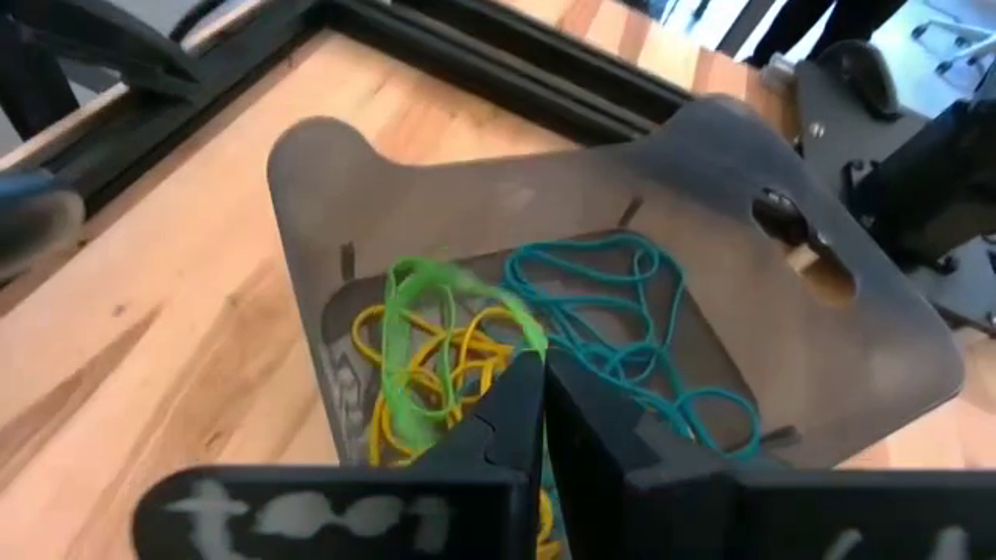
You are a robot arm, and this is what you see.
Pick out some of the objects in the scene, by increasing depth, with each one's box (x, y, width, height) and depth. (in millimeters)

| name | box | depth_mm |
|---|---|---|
| yellow rubber band | [350, 305, 210, 255] | 199 |
| teal rubber band | [503, 233, 258, 226] | 218 |
| black metal frame | [14, 0, 677, 213] | 301 |

